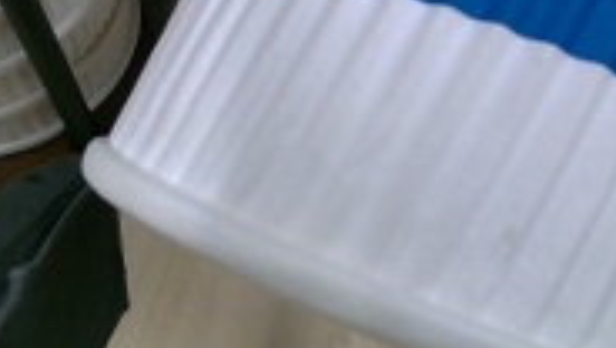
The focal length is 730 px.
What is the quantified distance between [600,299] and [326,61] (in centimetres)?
2.9

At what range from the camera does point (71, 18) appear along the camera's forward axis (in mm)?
155

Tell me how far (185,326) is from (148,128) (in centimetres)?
11.6

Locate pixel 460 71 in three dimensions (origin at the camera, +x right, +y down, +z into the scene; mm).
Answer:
(12, -8, 56)

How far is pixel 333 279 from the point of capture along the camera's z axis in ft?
0.20

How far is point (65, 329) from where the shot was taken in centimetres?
7.7

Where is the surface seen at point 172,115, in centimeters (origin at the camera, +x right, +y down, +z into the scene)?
(-1.2, -0.5, 6.5)

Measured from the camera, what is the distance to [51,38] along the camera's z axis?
0.14 metres

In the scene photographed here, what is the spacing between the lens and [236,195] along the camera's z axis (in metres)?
0.06

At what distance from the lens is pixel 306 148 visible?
58 millimetres

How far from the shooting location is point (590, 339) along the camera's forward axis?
0.198 feet

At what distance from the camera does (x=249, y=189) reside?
60 millimetres

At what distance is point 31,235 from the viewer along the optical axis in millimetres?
73

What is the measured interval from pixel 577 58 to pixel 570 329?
0.073ft

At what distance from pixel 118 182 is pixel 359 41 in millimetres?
25

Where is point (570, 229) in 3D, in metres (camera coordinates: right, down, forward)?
(0.020, 0.004, 0.055)
